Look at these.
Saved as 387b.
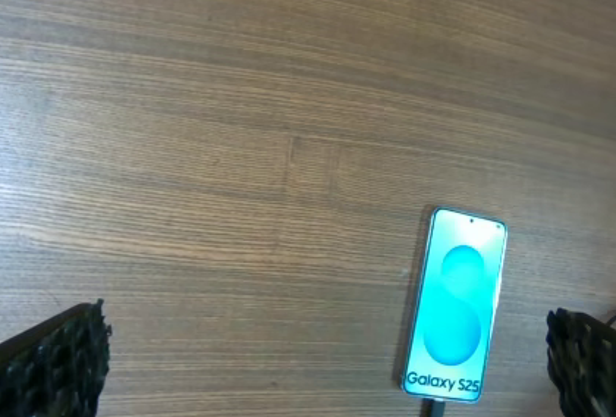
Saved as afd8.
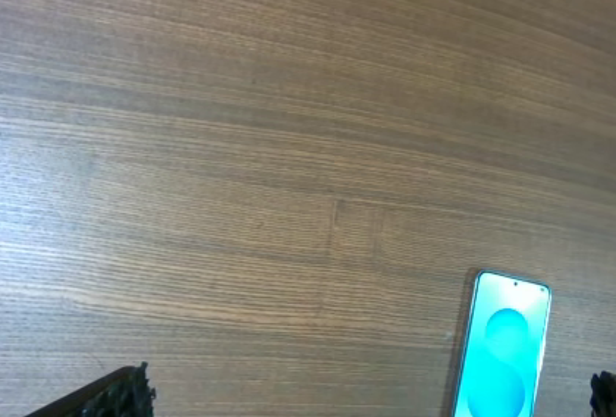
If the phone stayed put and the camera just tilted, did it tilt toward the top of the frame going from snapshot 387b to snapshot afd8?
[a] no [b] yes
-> [b] yes
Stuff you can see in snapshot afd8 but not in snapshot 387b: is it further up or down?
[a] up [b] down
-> [a] up
